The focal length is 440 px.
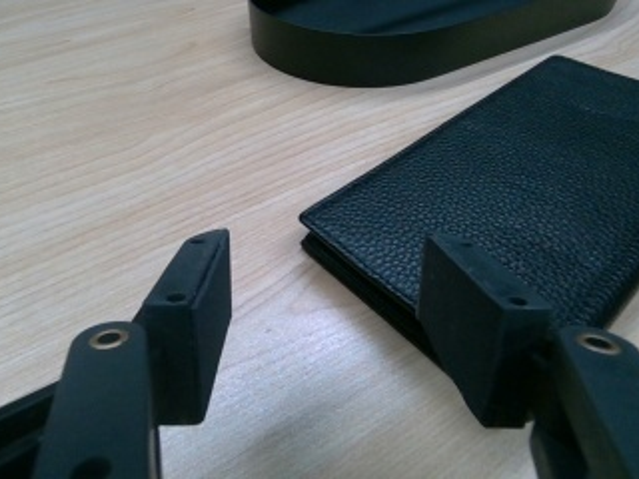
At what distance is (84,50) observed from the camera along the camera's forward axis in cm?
28.5

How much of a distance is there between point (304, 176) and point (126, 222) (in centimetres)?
8.1

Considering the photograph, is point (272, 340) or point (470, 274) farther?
point (272, 340)

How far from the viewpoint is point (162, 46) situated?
28.9cm

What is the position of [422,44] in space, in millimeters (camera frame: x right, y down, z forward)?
(56, -107, 242)

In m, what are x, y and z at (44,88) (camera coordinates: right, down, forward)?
(-0.167, -0.092, 0.250)

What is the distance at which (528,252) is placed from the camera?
15.0 centimetres

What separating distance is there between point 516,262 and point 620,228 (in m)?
0.045

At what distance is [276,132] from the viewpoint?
0.731ft

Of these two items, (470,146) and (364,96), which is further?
(364,96)

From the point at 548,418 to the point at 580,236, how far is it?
0.107m

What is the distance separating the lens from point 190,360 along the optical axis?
0.236ft

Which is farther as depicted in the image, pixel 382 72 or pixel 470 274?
pixel 382 72

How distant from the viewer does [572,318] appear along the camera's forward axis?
12.5cm

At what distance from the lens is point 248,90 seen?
0.251 m

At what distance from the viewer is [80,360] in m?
0.059

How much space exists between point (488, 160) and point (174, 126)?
15.4 centimetres

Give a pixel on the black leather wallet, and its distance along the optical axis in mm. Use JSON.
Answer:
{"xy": [540, 170], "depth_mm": 180}
